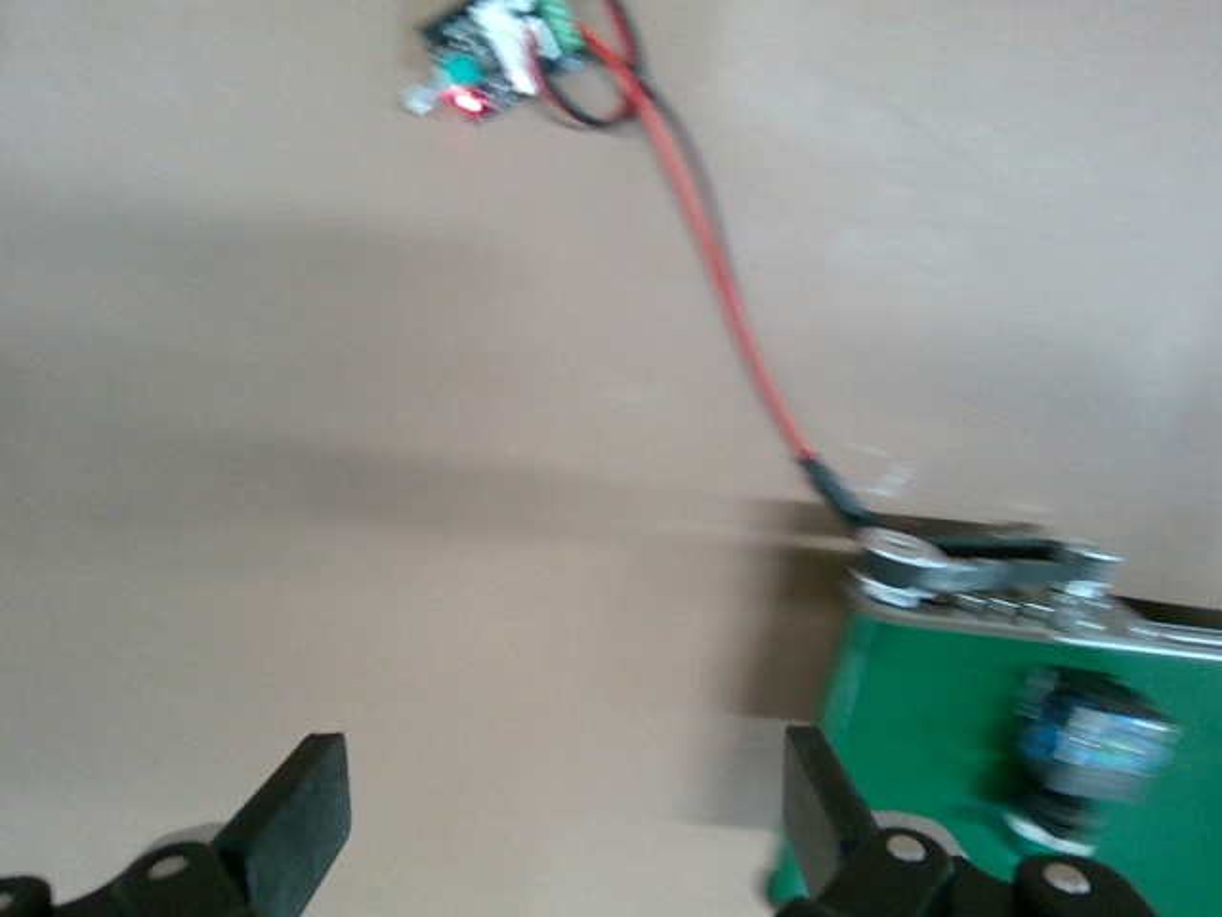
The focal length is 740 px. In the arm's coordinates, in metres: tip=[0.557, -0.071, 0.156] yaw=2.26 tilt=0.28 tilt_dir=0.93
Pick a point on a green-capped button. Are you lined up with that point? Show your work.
Green-capped button: at (463, 71)
Where the gripper would land: (565, 475)
Offset right in the image ≈ -0.029 m
Offset up in the image ≈ 0.156 m
Image right, in the arm's axes = (cos(yaw), sin(yaw)) = (cos(2.26), sin(2.26)) = (-0.636, 0.772)
Image up, in the arm's axes = (-sin(yaw), cos(yaw)) = (-0.772, -0.636)
Move = offset right × image right + offset up × image up = -0.029 × (-0.636, 0.772) + 0.156 × (-0.772, -0.636) = (-0.102, -0.122) m
Goal = tip + move = (0.557, -0.071) + (-0.102, -0.122) = (0.455, -0.193) m
Distance to move = √((-0.102)² + (-0.122)²) = 0.159 m
Lined up (within 0.02 m)? 0.159 ≥ 0.02, so no
